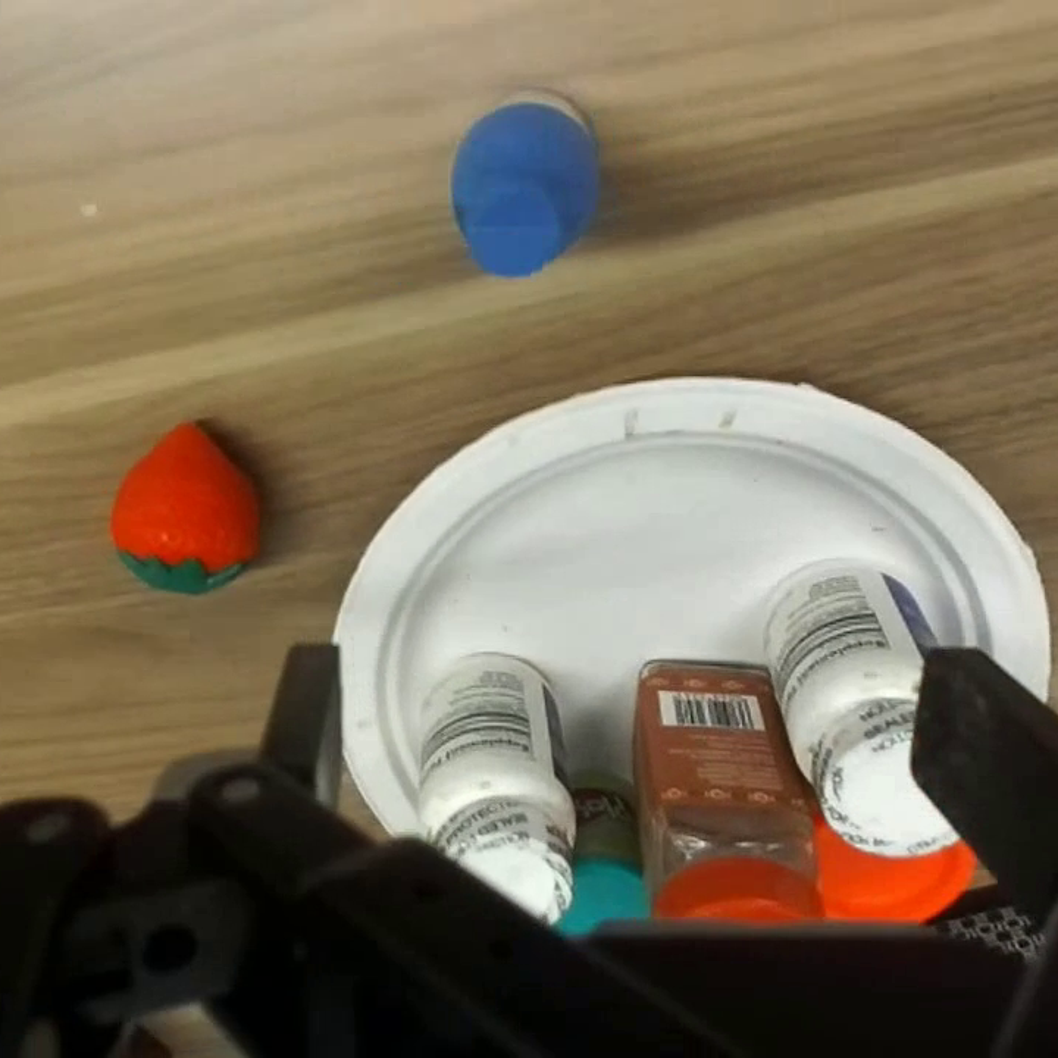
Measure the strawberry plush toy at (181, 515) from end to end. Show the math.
Physical span ≈ 4.4 cm
Opposite edges: (133, 465), (237, 573)
Span in the image = sqrt((237 - 133)^2 + (573 - 465)^2) = 150 px
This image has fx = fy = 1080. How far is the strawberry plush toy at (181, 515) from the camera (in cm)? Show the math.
Distance = focal length * physical span / span in the image = 1080 * 4.4 / 150 = 31.7 cm
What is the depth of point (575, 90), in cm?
27.9
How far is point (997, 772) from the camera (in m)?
0.138
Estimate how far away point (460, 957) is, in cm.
8.4
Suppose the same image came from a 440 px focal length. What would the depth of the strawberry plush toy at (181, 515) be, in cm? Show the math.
Distance = focal length * physical span / span in the image = 440 * 4.4 / 150 = 12.9 cm
